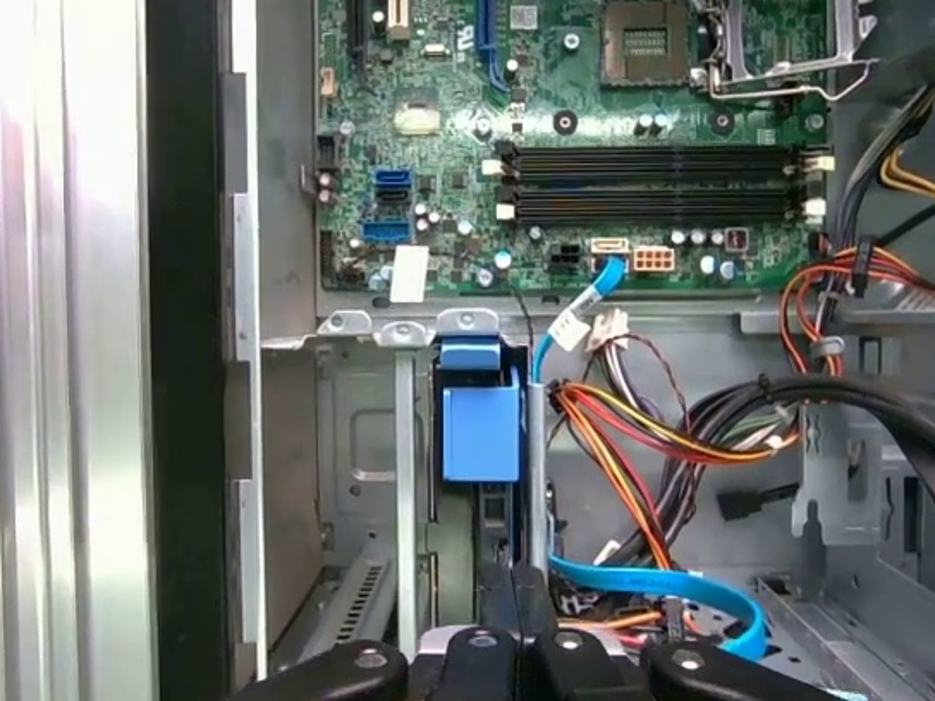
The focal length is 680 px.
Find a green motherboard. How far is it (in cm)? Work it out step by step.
Location: (525, 126)
Edges: (320, 103), (824, 103)
Span in the image = 824 - 320 = 504 px
Physical span ≈ 24.2 cm
Depth = focal length * physical span / span in the image = 680 * 24.2 / 504 = 32.7 cm
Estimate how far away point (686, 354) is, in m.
0.339
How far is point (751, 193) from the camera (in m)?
0.319
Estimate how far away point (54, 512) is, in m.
0.359
